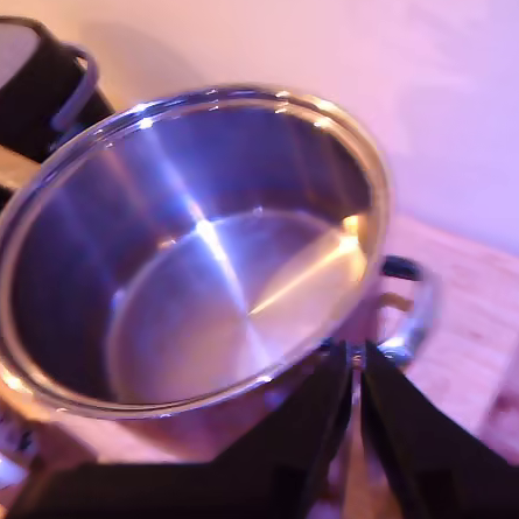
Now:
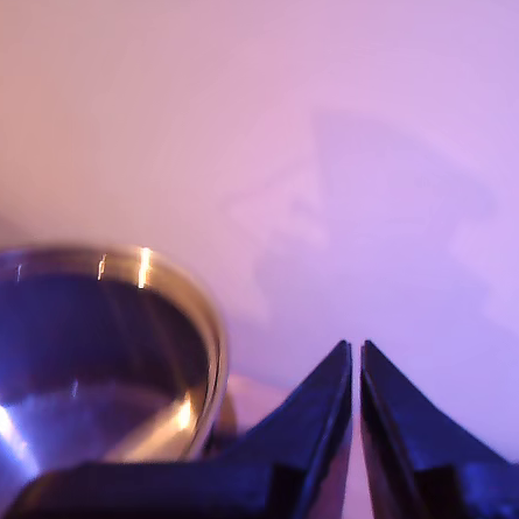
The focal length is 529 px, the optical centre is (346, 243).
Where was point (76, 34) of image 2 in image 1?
out of view
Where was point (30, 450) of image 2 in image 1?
[228, 259]
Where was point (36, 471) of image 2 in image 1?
[235, 273]
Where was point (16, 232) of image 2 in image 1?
[186, 60]
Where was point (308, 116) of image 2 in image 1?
out of view
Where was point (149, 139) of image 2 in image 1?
out of view
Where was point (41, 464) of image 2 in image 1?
[238, 268]
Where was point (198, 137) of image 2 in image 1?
out of view
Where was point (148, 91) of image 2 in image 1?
out of view
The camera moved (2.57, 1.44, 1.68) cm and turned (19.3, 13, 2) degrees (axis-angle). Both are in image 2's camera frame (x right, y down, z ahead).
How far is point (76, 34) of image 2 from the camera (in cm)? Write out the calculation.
In image 1: out of view, so can't triangulate
Depth by eye ≈ 40.5 cm
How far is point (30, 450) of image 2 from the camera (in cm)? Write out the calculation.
In image 1: (228, 259)
Lens distortion: small
Corrected for the turn = (228, 259) rotated by (-19.3, -13, -2) degrees = (81, 464)
Shift in x = 81 − 30 = 51 px
Pixels from centre = 81 − 346 = -265 px
Depth = (focal length × move right − pixels from centre × move ahead) ÷ shift = (529 × 2.57 − (-265) × 1.68) ÷ 51 = (1359.53 − (-445.2)) ÷ 51 = 1804.73 ÷ 51 = 35.4 cm
